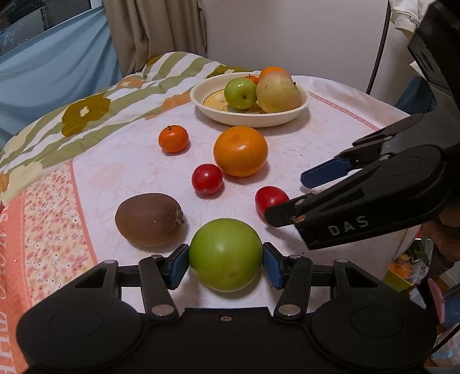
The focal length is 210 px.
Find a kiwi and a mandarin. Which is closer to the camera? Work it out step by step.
Kiwi: pixel (149, 219), depth ≈ 16.4 cm
Mandarin: pixel (174, 139), depth ≈ 25.3 cm
Depths: 16.4 < 25.3
Closer: kiwi
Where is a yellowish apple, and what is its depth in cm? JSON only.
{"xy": [278, 92], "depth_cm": 25.8}
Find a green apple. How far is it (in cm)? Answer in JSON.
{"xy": [240, 93], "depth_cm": 29.5}
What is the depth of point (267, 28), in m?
0.847
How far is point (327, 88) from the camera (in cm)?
37.7
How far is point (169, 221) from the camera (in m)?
0.168
